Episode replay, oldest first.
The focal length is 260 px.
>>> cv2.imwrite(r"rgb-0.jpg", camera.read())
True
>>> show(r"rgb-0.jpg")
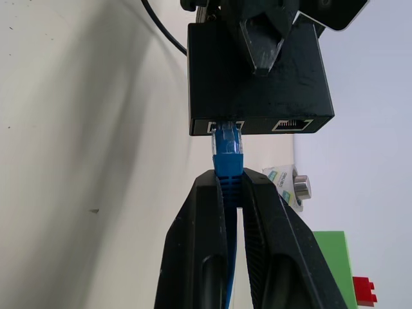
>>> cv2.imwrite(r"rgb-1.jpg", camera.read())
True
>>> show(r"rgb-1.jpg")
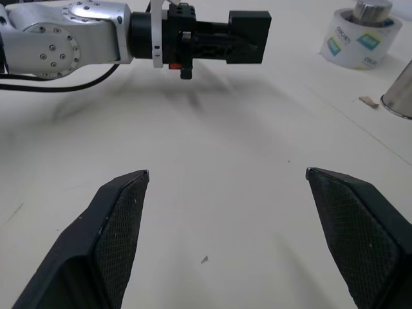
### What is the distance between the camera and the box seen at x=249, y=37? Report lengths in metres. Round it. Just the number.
0.26

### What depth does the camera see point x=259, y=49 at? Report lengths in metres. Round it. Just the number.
0.28

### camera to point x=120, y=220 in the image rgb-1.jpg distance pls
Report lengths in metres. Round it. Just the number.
0.07

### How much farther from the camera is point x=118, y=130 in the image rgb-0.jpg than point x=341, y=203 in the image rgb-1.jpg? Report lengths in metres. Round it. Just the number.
0.12

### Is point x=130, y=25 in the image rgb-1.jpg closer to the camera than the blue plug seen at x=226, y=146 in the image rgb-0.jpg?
nope

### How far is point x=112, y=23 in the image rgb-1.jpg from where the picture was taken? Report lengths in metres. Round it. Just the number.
0.25

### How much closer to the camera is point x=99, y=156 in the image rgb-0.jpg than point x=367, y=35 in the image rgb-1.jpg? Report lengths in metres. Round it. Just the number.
0.17

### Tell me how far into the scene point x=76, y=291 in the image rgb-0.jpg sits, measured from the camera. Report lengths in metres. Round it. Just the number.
0.14

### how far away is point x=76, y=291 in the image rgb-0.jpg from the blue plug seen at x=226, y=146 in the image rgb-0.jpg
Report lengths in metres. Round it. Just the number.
0.13

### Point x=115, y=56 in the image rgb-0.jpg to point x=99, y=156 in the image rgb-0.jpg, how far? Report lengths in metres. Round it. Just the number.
0.09

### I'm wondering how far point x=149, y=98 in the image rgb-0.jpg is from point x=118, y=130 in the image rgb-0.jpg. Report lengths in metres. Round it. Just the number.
0.05

